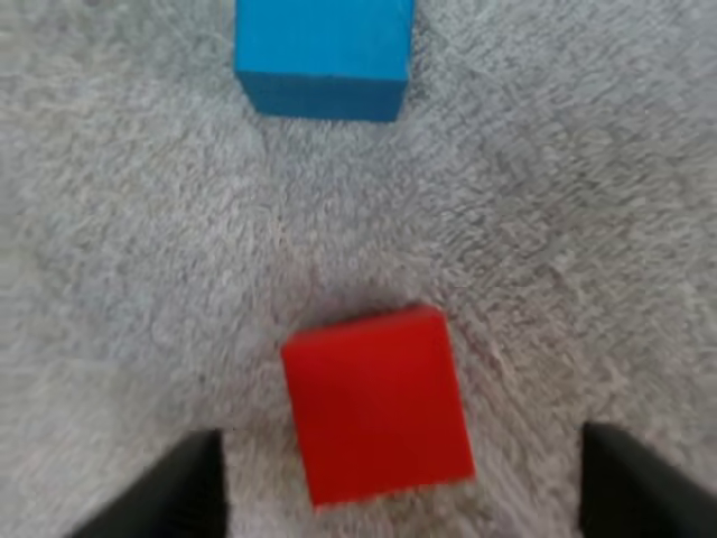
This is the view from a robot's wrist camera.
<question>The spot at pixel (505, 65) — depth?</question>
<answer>199 millimetres</answer>
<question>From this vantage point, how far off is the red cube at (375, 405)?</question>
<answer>160 millimetres</answer>
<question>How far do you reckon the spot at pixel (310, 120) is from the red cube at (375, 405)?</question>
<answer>86 millimetres</answer>
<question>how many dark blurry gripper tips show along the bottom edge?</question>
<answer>Two of them</answer>
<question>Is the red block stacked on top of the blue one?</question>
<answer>No, the red block sits apart from the blue one on the grey surface.</answer>
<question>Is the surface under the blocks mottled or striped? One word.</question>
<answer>Mottled</answer>
